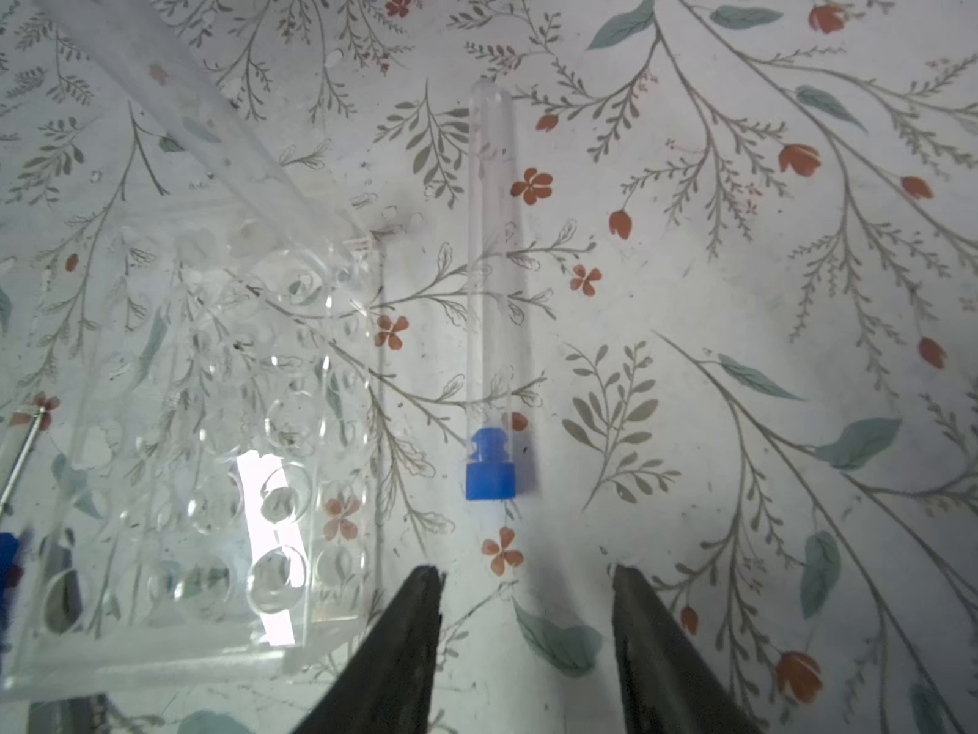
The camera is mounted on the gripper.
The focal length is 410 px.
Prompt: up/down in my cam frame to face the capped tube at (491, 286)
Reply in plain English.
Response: In the wrist camera image, pointing straight at the capped tube at (491, 286) requires the gripper to move up.

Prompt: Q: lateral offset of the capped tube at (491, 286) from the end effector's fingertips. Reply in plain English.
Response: To line the gripper up with the capped tube at (491, 286), it needs to move 0.4 inches left.

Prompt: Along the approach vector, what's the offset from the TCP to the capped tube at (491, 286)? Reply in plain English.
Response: Only counting the approach direction, the capped tube at (491, 286) is forward of the fingertip plane by 3.6 inches.

